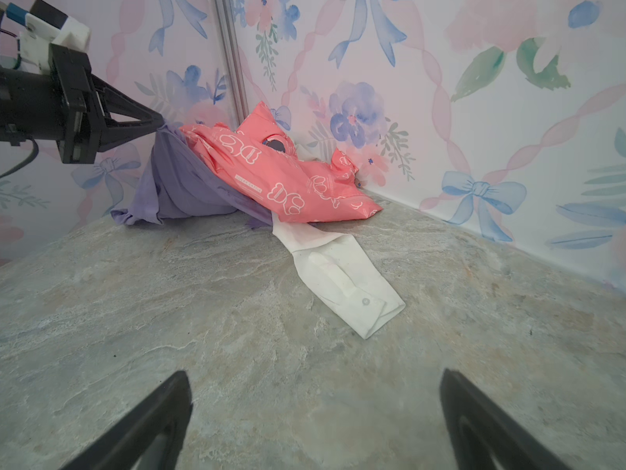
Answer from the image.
How far is the cloth at x=180, y=183 from me, looking through this camera? Use cm. No need to be exact. Digits only.
Answer:
45
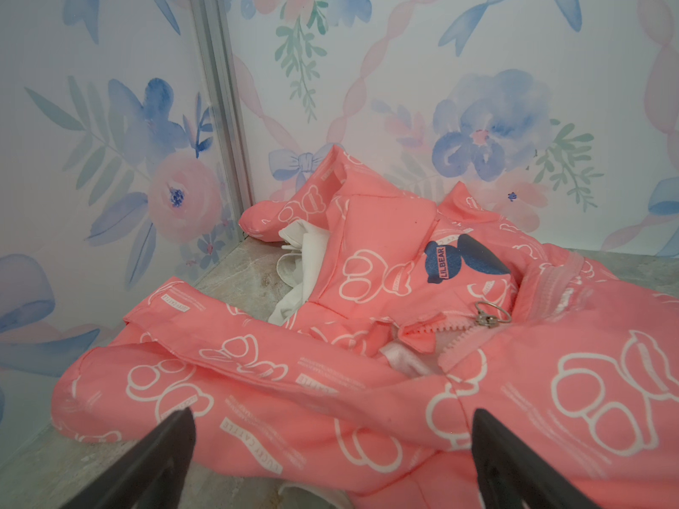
How far is the coral-pink jacket at x=369, y=362 from me, looking through this camera? Use cm. No need to be exact. Digits only.
Answer:
15
